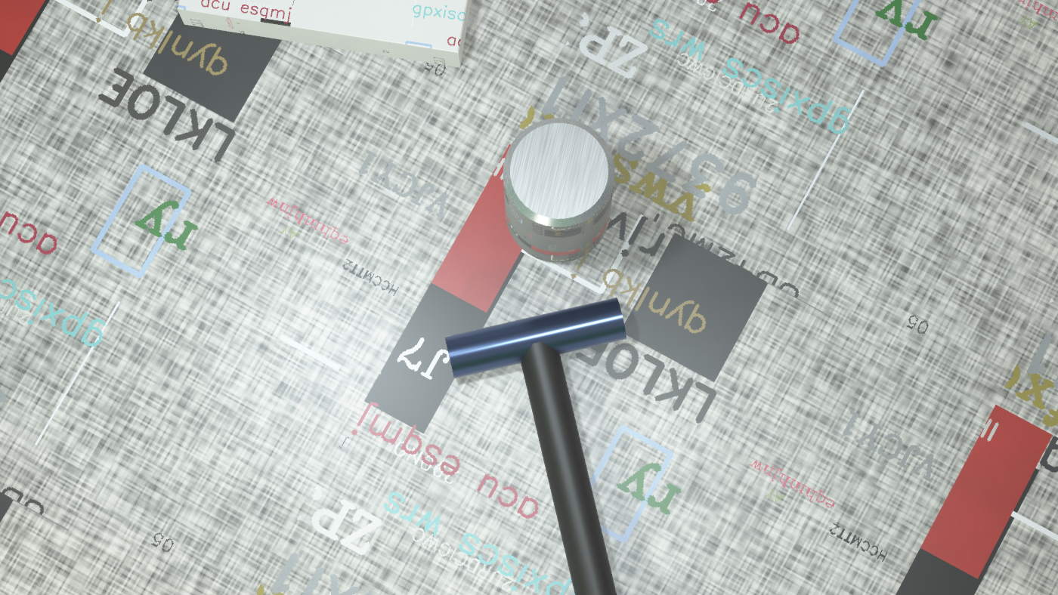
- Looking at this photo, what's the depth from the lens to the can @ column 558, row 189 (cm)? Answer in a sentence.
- The estimated depth of the can @ column 558, row 189 from the camera is 163 centimeters.
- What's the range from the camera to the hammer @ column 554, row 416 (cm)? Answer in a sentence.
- In this image, the depth of the hammer @ column 554, row 416 is roughly 170 centimeters.
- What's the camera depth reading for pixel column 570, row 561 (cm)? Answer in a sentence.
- Pixel column 570, row 561 is at a depth of 169 centimeters.
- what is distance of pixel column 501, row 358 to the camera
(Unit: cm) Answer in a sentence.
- Pixel column 501, row 358 is at a depth of 171 centimeters.
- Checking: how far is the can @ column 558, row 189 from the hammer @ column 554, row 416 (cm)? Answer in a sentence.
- Going straight from the can @ column 558, row 189 to the hammer @ column 554, row 416 covers 16 centimeters.
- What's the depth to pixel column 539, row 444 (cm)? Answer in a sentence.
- Pixel column 539, row 444 sits 171 centimeters from the camera.
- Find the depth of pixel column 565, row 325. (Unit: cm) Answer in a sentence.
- Pixel column 565, row 325 appears at a camera distance of 171 centimeters.
